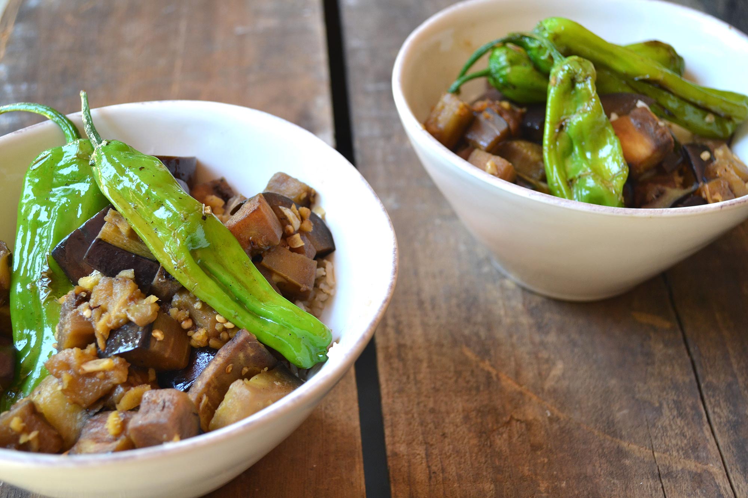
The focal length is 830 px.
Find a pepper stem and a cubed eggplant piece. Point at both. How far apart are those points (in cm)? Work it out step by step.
Pepper stem: pixel (89, 121), depth ~ 25.6 cm
Cubed eggplant piece: pixel (228, 372), depth ~ 22.1 cm
Difference across the image ~ 8.8 cm
Depth difference = 25.6 - 22.1 = 3.5 cm
Straight-line distance = sqrt(difference across the image**2 + depth difference**2) = sqrt(8.8**2 + 3.5**2) = 9.5 cm
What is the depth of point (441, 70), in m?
0.34
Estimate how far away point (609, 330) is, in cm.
29.6
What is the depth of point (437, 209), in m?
0.34
